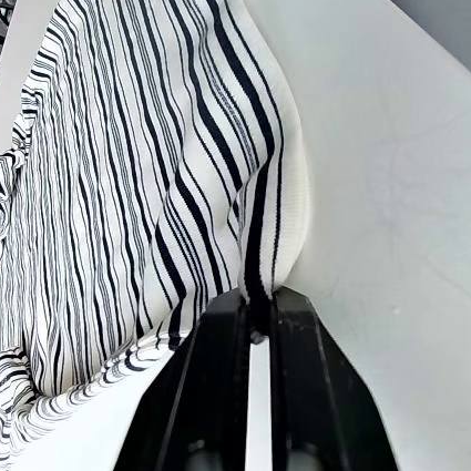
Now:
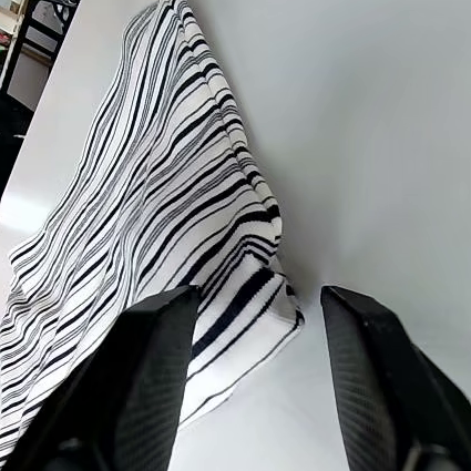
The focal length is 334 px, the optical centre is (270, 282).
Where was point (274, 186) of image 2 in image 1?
moved
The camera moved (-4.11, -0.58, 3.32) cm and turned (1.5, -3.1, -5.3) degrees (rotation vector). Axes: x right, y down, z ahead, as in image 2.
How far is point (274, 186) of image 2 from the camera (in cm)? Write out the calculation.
Match in image 1: it moved, so can't triangulate
Estimated depth ≈ 12.8 cm
